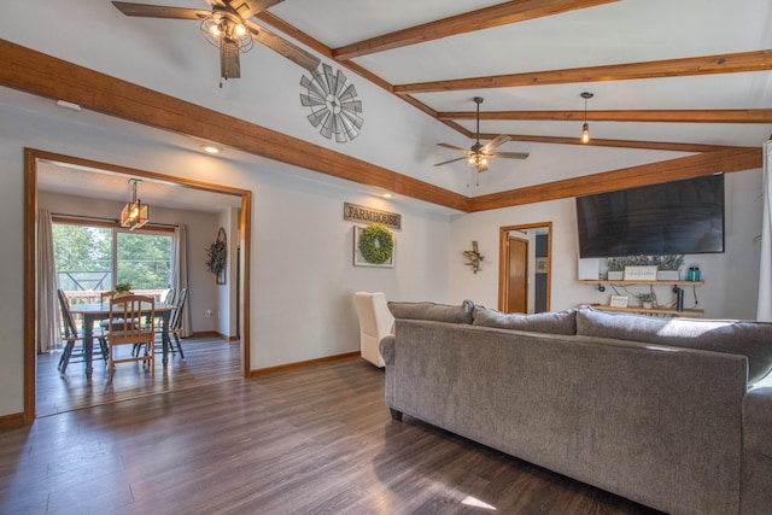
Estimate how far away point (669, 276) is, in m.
4.488
